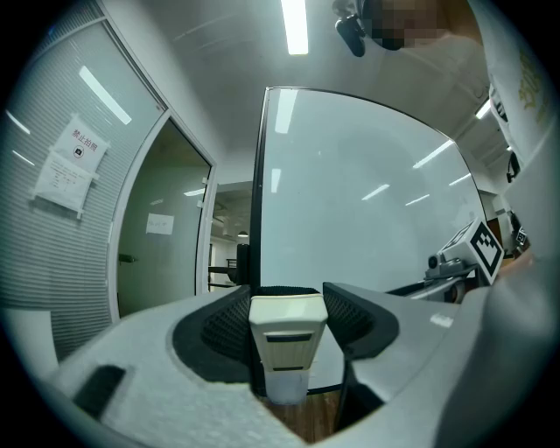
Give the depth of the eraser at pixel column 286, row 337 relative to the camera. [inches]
2.5 inches
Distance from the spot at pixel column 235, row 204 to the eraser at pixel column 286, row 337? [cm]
284.8 centimetres
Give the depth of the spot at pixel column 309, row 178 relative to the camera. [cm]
26.1 centimetres
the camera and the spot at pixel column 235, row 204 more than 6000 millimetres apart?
Nope
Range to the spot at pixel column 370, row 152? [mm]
283 millimetres
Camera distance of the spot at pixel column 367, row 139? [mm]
295 millimetres
